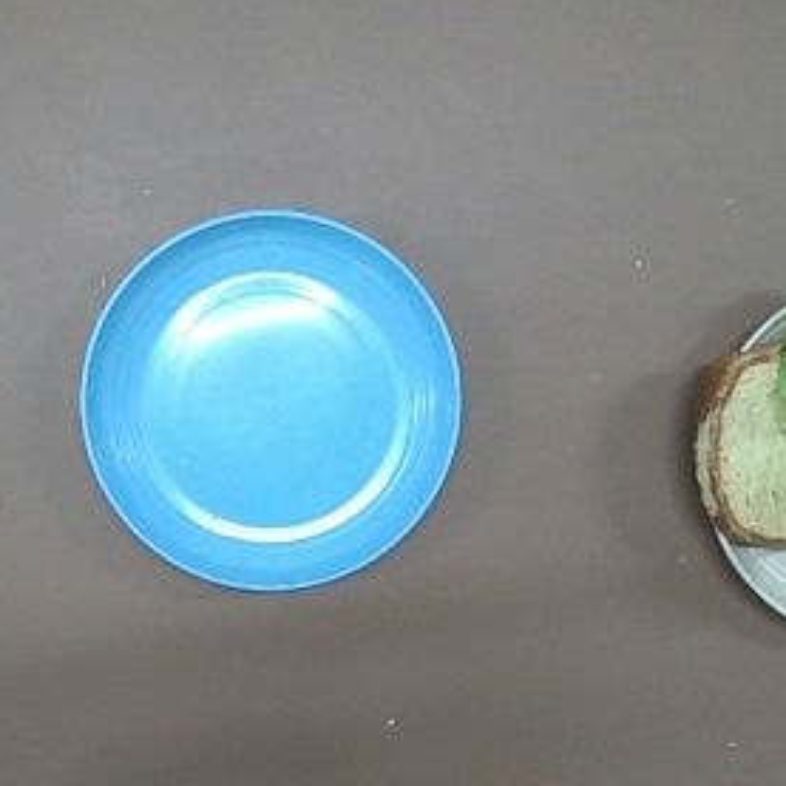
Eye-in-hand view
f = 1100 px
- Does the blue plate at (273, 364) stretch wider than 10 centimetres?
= yep
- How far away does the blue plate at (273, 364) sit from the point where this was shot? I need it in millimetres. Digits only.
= 592
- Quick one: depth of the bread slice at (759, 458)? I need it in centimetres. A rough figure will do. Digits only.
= 57
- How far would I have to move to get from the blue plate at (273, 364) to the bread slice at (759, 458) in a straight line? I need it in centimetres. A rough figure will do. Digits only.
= 26
